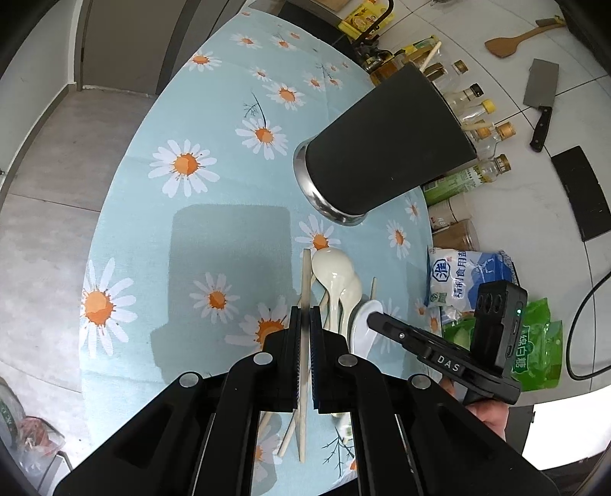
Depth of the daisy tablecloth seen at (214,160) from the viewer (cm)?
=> 19.2 centimetres
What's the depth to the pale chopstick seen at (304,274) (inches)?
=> 5.7 inches
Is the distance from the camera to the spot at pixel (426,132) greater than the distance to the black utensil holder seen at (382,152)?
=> No
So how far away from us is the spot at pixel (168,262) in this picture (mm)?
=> 149 millimetres
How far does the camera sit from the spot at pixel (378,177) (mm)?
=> 200 millimetres
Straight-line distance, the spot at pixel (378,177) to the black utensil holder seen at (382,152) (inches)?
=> 1.0 inches
